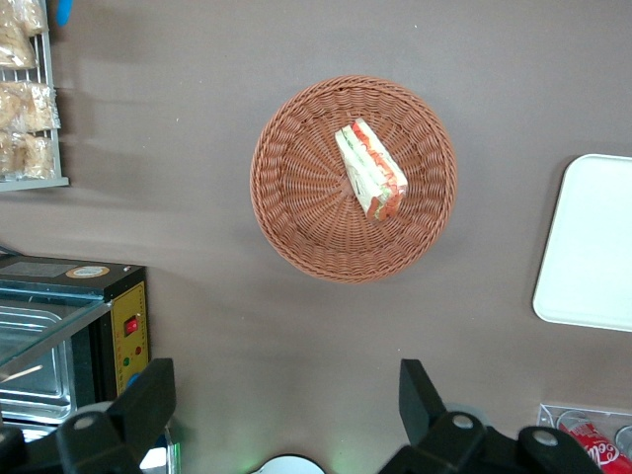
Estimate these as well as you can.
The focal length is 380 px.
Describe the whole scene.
A round woven basket holding a wrapped sandwich sits on a grey surface, with a white tray to its right. On the left are a rack of wrapped bread-like items and a black and yellow toaster oven with its door open. Dark gripper fingers show at the bottom, and red cans are in a clear holder at the lower right.
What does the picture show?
A robot gripper's view of a grey tabletop with a wrapped sandwich in a wicker basket, a toaster oven, a white tray and some red cans.
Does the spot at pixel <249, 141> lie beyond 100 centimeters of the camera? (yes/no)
No.
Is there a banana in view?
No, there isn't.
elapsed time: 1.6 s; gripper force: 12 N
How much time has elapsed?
1.6 s
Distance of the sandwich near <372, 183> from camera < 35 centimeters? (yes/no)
No.
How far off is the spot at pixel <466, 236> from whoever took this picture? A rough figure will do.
The camera is 60 centimeters from the spot at pixel <466, 236>.
